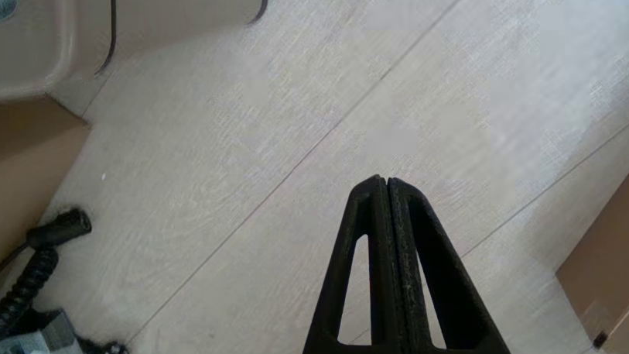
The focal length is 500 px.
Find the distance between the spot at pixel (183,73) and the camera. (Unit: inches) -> 21.2 in
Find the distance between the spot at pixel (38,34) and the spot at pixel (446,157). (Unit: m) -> 0.401 m
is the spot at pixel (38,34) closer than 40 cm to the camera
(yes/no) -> yes
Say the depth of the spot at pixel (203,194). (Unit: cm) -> 58.5 cm
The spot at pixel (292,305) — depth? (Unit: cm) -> 61.8 cm
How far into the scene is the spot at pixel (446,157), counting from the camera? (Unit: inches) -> 20.5 in
